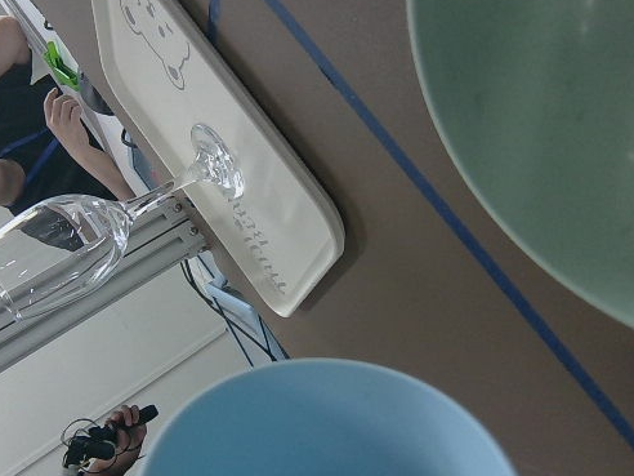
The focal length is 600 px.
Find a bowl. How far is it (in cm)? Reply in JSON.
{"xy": [327, 458], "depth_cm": 18.9}
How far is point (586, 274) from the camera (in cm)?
15.7
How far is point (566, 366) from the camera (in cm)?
27.0
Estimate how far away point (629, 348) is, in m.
0.232
